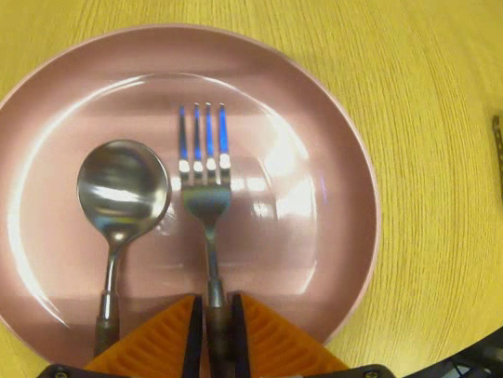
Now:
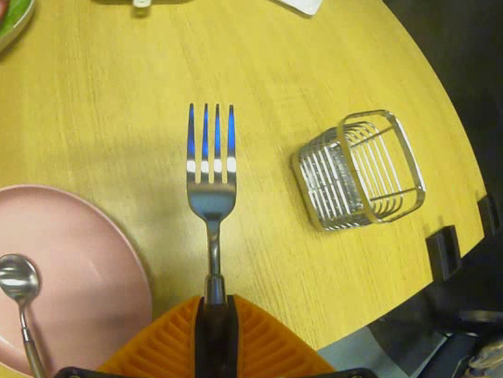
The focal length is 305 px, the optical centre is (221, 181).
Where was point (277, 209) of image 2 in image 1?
[483, 173]
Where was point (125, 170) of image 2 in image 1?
[338, 67]
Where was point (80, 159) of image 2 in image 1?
[276, 37]
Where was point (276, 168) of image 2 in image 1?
[483, 127]
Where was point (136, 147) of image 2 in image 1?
[351, 46]
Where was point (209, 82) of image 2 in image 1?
[417, 15]
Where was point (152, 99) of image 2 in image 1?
[364, 4]
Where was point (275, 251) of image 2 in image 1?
[474, 224]
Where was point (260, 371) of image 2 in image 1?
on the gripper
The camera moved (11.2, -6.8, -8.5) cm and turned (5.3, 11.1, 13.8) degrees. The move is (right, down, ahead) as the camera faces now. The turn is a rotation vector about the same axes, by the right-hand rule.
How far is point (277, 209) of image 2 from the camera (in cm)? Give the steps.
Match in image 1: (483, 173)
Lens distortion: too large to triangulate
Estimated depth ≈ 30.4 cm
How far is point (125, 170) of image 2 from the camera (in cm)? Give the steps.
Match in image 1: (338, 67)
Lens distortion: too large to triangulate
Estimated depth ≈ 27.9 cm
